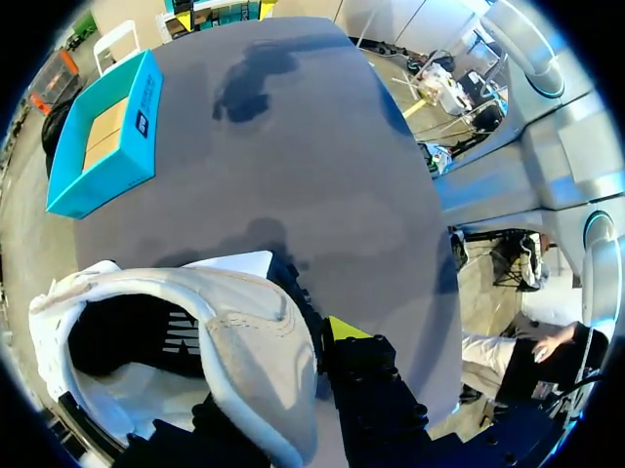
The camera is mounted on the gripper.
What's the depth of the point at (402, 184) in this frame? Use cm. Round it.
44 centimetres
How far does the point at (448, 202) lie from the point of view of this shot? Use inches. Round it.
28 inches
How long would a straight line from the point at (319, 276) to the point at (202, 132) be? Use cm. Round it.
40 centimetres
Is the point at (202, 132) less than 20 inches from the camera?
yep
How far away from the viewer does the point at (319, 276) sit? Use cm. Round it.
38 centimetres
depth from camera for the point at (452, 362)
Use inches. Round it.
17 inches
